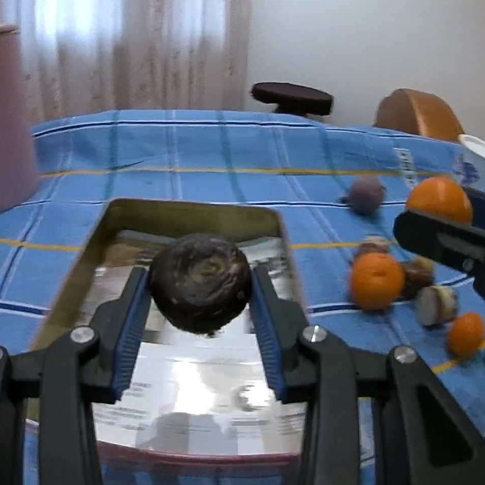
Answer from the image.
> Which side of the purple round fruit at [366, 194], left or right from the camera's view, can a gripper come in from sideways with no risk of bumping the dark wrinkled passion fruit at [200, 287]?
right
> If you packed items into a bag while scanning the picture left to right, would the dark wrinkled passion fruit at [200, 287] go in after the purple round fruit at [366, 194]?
no
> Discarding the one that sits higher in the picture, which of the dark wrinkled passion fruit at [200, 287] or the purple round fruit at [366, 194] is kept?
the dark wrinkled passion fruit
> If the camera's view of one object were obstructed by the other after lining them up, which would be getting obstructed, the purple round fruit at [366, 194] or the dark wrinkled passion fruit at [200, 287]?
the purple round fruit
